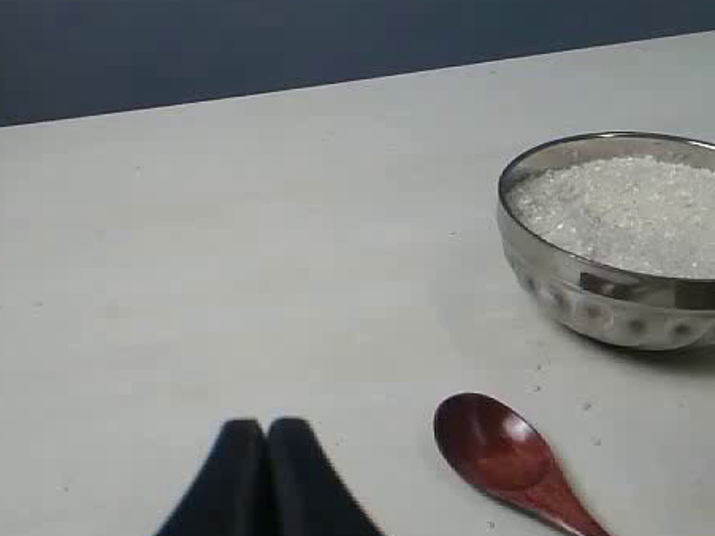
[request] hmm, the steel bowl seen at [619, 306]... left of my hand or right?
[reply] right
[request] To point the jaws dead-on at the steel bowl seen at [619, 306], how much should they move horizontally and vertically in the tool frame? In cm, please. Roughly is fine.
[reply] 15 cm to the right and 6 cm down
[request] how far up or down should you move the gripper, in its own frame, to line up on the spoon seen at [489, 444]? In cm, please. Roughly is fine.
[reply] 11 cm down
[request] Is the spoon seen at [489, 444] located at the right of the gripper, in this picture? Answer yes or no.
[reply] yes
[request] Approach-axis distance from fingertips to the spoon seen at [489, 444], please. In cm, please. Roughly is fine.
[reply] approximately 18 cm
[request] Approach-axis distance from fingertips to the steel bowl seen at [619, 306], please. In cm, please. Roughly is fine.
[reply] approximately 21 cm
